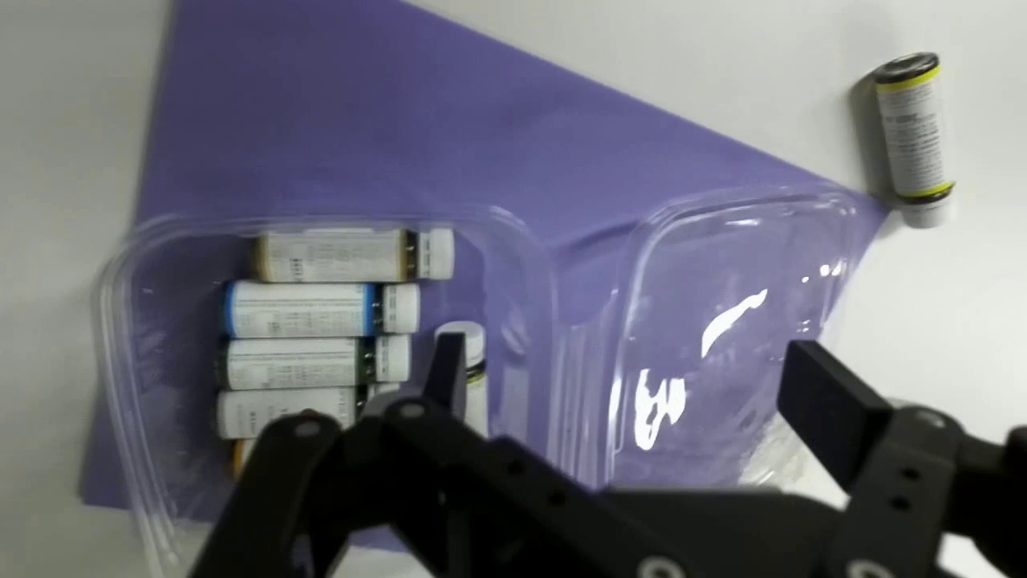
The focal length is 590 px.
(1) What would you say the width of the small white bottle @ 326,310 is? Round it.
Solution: About 2cm.
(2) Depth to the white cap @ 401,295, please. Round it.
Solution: 24cm, roughly.
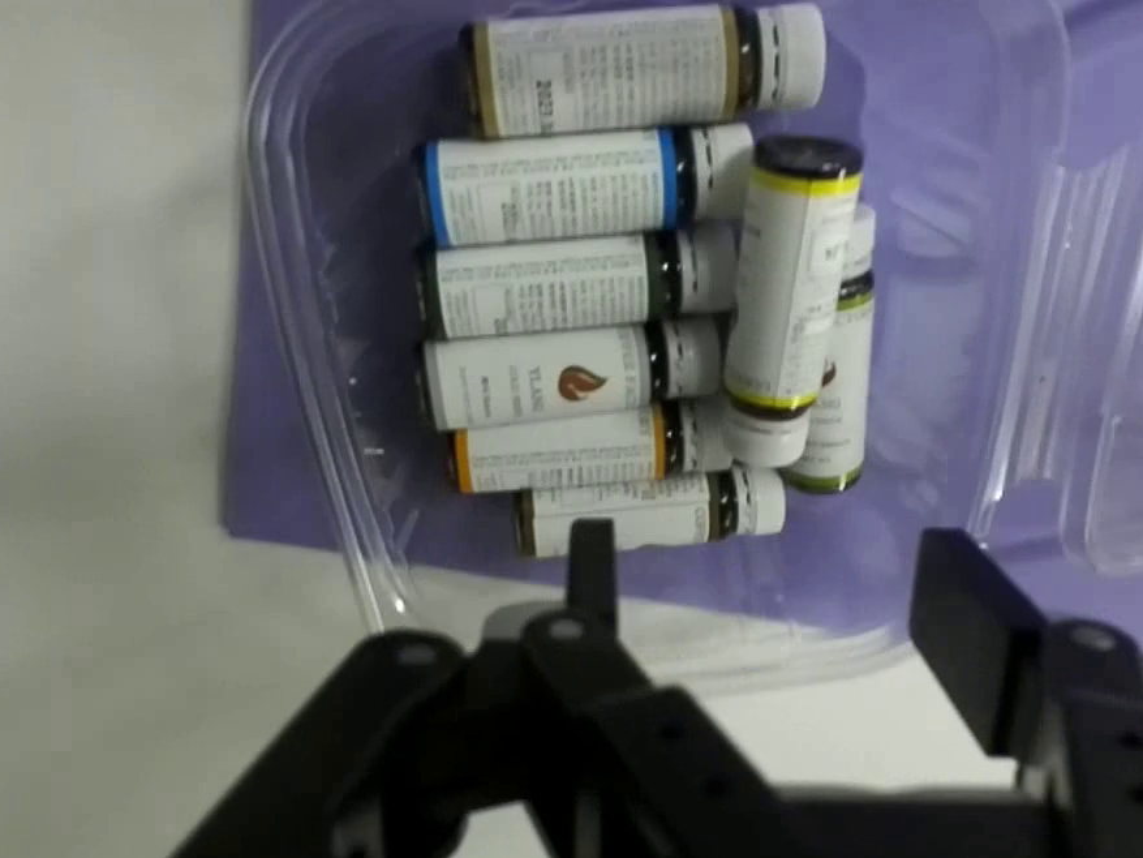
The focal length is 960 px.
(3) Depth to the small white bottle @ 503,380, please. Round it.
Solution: 24cm, roughly.
